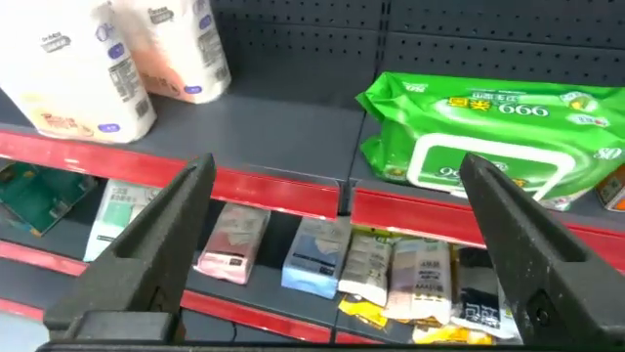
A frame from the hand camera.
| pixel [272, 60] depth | 53.9 centimetres |
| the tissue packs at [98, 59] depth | 33.3 centimetres |
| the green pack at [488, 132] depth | 24.5 centimetres |
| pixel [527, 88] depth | 27.0 centimetres |
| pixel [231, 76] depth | 50.7 centimetres |
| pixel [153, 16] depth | 36.8 centimetres |
